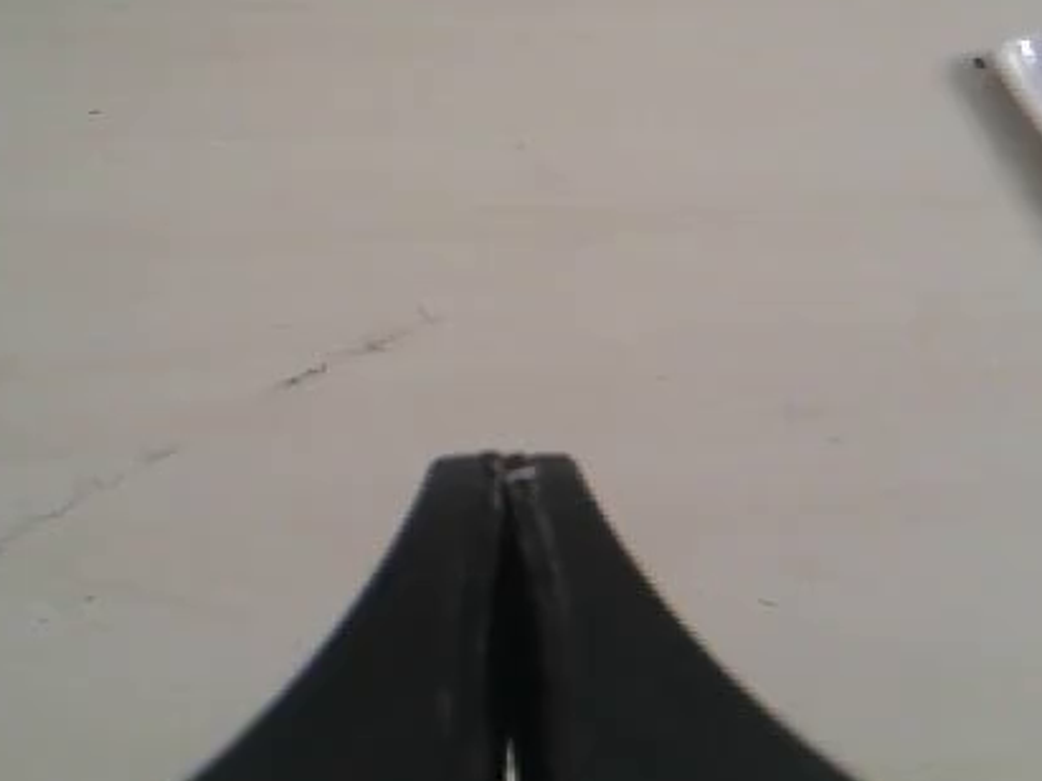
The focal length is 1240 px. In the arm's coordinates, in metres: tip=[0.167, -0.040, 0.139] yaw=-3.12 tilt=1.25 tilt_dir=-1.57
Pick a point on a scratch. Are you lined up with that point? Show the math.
Scratch: at (353, 353)
Where the gripper would land if lowered vertically: below the picture
Offset right in the picture ≈ -0.033 m
Offset up in the picture ≈ 0.202 m
Picture right, in the arm's axes = (cos(yaw), sin(yaw)) = (cos(-3.12), sin(-3.12)) = (-1.000, -0.022)
Picture up, in the arm's axes = (-sin(yaw), cos(yaw)) = (0.022, -1.000)
Move = offset right × picture right + offset up × picture up = -0.033 × (-1.000, -0.022) + 0.202 × (0.022, -1.000) = (0.037, -0.201) m
Goal = tip + move = (0.167, -0.040) + (0.037, -0.201) = (0.204, -0.241) m
Length of the move = √(0.037² + (-0.201)²) = 0.204 m
Lined up (within 0.02 m)? 0.204 ≥ 0.02, so no
